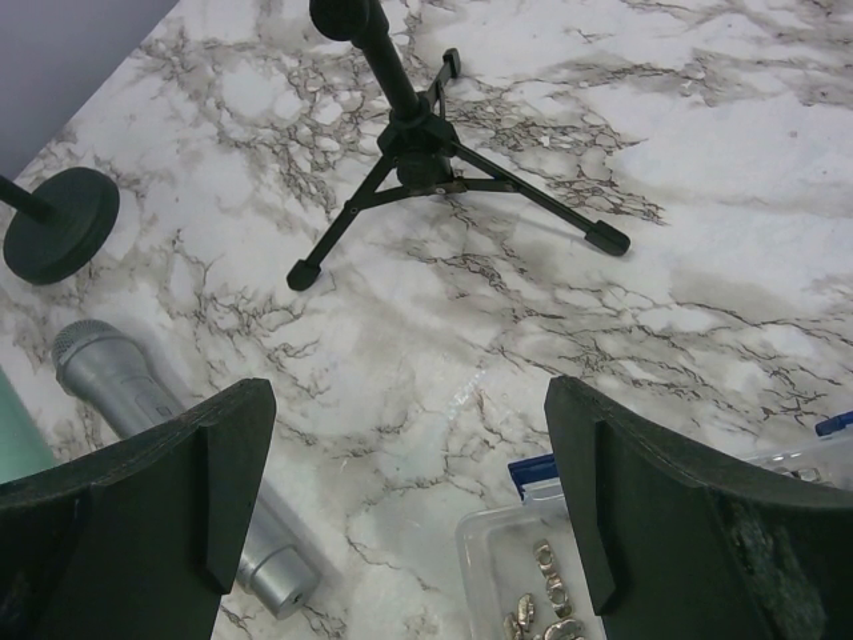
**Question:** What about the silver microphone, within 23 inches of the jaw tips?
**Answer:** Yep

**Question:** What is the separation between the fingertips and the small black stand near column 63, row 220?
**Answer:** 16.4 inches

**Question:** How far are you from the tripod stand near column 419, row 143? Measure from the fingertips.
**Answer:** 6.5 inches

